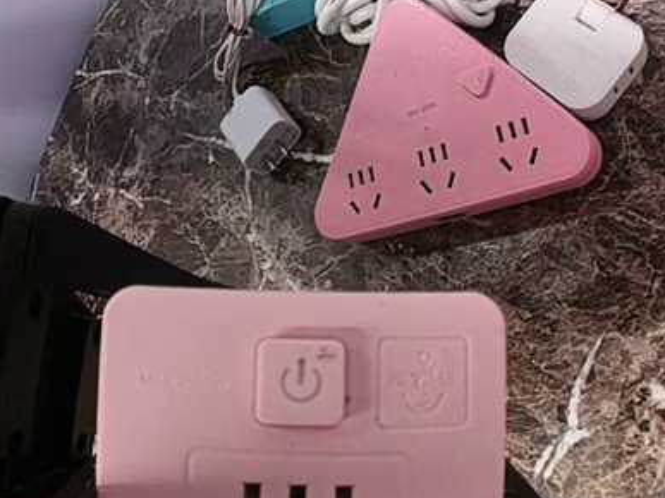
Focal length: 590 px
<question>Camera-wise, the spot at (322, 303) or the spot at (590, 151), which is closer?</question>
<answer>The spot at (322, 303), it seems.</answer>
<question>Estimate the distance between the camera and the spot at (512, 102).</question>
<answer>Depth: 10.0 inches.</answer>
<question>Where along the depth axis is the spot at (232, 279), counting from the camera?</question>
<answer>15.5 inches.</answer>
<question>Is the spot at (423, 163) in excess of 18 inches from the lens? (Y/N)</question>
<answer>N.</answer>
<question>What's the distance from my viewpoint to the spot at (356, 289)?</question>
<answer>13.1 inches or so.</answer>
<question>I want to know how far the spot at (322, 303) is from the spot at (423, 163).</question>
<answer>roughly 8.3 inches</answer>
